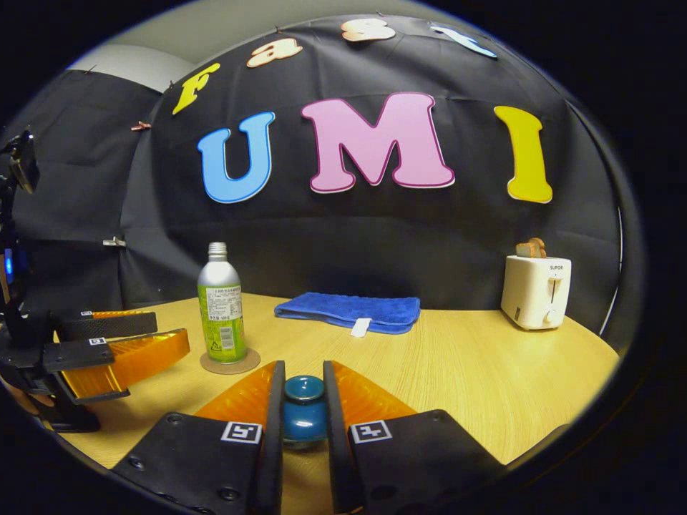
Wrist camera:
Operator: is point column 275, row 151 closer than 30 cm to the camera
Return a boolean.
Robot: false
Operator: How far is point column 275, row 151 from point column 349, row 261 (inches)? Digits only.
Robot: 18.2
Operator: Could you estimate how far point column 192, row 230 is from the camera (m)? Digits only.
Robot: 0.844
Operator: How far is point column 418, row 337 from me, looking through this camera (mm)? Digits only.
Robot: 429
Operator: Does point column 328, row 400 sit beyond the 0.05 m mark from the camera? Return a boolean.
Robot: true
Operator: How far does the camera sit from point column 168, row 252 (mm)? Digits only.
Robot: 876
